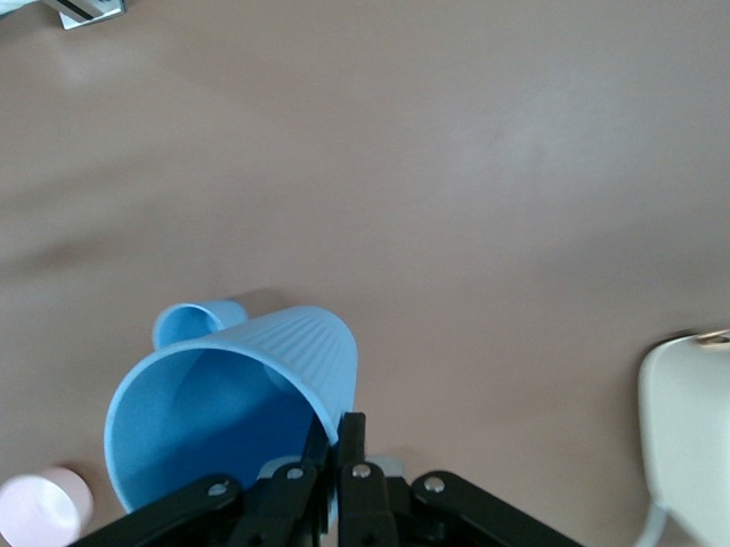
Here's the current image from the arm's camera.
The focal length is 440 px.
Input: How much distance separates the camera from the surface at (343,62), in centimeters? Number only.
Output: 53
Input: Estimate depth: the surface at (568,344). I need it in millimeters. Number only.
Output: 559
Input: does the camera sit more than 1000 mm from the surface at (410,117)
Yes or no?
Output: no
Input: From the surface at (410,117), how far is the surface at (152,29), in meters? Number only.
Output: 0.34
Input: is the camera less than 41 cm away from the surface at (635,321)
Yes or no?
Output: no
